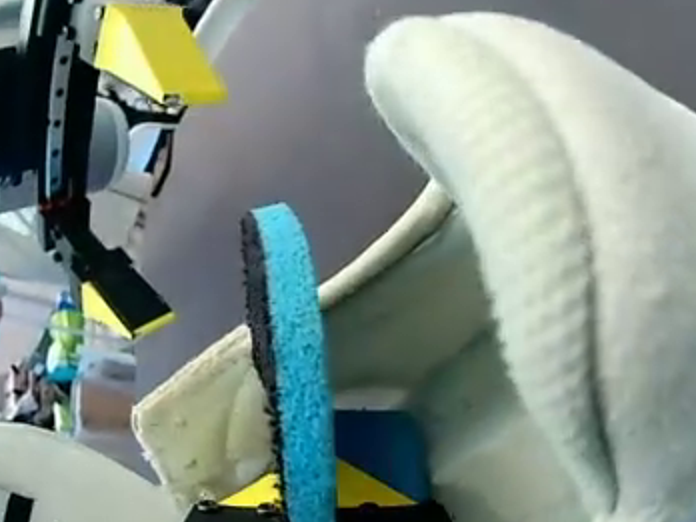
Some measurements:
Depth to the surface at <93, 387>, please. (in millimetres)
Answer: 1724 millimetres
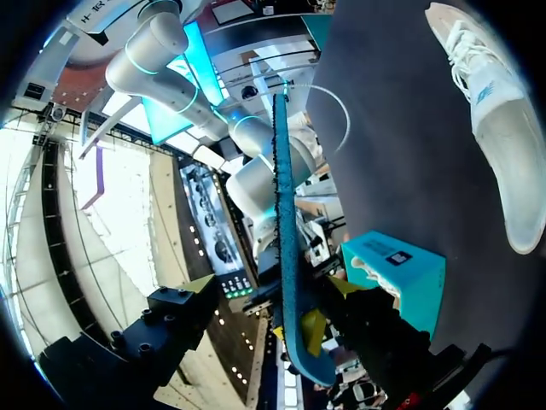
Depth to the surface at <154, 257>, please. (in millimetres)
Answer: 4757 millimetres
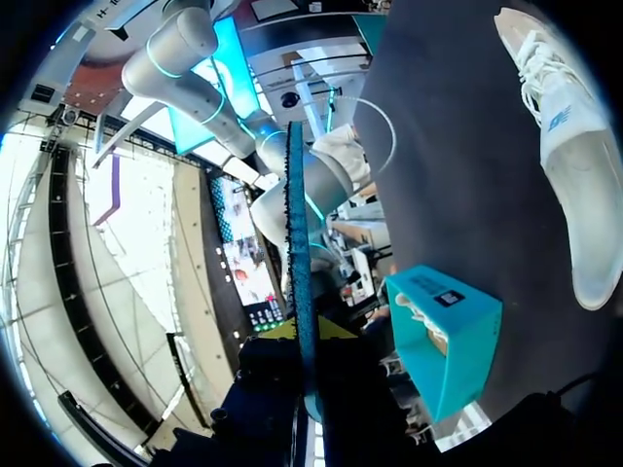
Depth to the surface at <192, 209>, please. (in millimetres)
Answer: 5297 millimetres
